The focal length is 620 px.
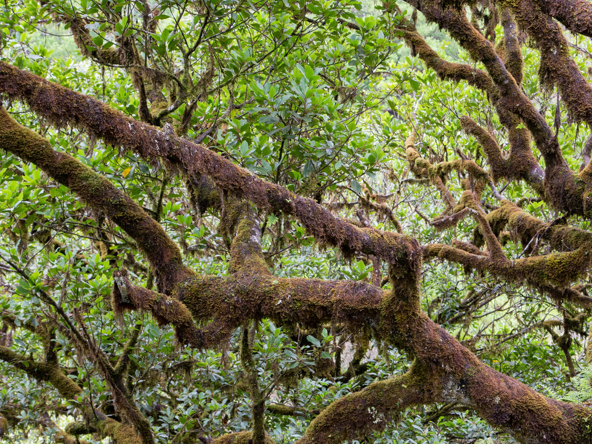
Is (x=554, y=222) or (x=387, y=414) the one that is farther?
(x=554, y=222)

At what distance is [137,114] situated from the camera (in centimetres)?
551

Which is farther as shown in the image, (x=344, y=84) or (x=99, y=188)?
(x=344, y=84)

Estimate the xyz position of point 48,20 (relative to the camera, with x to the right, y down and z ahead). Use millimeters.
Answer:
(-2265, -1850, 5944)

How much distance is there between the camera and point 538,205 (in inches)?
305

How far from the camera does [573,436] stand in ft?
11.7

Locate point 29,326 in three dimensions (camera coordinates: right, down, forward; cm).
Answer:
(-263, 104, 624)

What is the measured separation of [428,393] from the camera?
3642mm

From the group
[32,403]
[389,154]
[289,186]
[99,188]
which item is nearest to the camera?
[99,188]

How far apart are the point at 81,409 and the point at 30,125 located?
2851 millimetres

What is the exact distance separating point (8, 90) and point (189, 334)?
1.70 meters

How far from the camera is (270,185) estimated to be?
12.6 feet

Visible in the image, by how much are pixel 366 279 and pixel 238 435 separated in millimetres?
1796

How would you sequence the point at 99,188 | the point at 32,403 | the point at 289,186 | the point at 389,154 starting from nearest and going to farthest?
the point at 99,188, the point at 289,186, the point at 32,403, the point at 389,154

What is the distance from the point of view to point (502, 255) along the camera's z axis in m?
5.71

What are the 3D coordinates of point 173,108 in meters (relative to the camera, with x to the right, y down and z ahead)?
(-0.87, -0.81, 4.55)

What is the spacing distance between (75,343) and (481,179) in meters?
4.83

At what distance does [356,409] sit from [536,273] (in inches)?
105

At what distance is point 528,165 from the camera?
6.26 metres

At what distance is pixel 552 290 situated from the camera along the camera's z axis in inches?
228

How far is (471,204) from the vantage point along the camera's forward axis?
658cm

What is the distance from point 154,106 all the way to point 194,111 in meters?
0.35

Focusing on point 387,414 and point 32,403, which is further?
point 32,403
